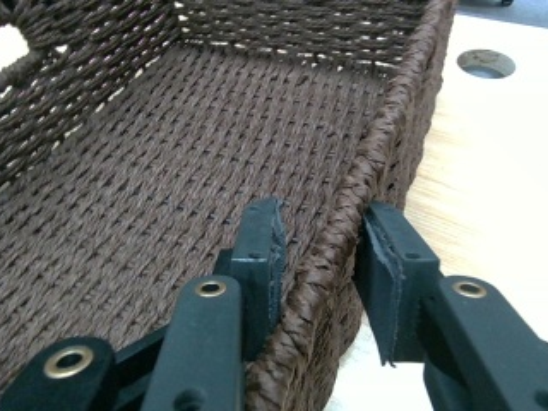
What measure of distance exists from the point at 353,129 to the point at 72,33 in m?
0.215

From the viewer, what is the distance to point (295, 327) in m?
0.072

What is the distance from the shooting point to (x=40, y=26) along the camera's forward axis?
25.5cm

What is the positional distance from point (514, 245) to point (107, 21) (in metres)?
0.326

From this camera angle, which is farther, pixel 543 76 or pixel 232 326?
pixel 543 76

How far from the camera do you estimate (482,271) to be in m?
0.201

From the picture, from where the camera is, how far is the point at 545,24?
4.673 ft

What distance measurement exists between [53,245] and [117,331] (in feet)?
0.255

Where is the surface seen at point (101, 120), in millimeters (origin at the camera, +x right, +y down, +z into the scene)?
(-135, -67, 298)

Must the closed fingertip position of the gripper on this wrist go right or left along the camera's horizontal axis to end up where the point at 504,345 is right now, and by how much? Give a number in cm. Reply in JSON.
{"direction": "right", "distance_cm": 2.1}

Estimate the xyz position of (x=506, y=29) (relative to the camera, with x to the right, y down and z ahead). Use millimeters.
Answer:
(227, -172, 353)

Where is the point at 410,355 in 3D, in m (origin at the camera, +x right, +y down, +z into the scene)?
(0.028, 0.031, 0.076)

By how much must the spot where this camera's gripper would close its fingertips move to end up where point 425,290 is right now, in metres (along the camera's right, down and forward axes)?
(0.017, 0.010, -0.040)

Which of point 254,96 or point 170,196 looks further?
point 254,96

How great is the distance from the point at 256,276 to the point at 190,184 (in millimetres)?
184

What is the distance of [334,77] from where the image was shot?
0.292m

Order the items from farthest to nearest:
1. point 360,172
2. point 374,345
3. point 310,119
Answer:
point 310,119
point 374,345
point 360,172

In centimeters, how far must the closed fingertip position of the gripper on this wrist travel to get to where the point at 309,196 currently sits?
11.6

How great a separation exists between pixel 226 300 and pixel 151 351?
0.053 ft

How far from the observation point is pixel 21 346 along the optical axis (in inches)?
7.56

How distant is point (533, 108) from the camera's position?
27.9 centimetres

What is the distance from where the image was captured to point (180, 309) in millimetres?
64

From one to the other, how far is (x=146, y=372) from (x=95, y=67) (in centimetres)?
29.1

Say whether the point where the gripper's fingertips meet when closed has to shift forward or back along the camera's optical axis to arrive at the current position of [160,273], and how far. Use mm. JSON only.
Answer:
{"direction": "forward", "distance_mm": 96}

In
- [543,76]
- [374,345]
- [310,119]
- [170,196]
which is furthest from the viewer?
[543,76]

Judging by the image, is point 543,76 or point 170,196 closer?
point 170,196

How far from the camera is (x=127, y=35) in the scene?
1.017ft
